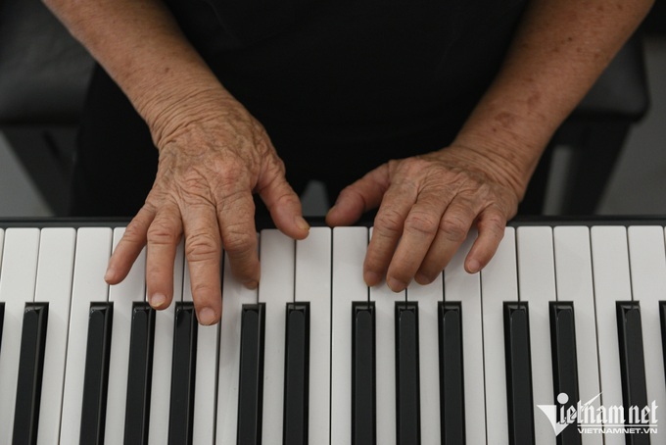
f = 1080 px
What's the distance to the white piano key at x=649, y=303 from the camera position? Round it. Reply in plain English. Close to 27 inches.
What depth would a depth sensor at the camera report for the point at x=531, y=298? Round it. Reply in plain English. 27 inches, roughly.
the depth at the point at x=136, y=276? Round it. Reply in plain English. Looks like 28 inches.
Estimate the camera's range to the black piano key at x=663, y=329. Round it. Reply in plain English. Roughly 27 inches from the viewpoint.
Estimate the camera's range to the point at x=594, y=293. Round it. Reply in plain English. The point at x=594, y=293 sits about 27 inches away.
What is the distance between the camera and the point at x=53, y=264? Round it. Reply in plain English. 28 inches, roughly.
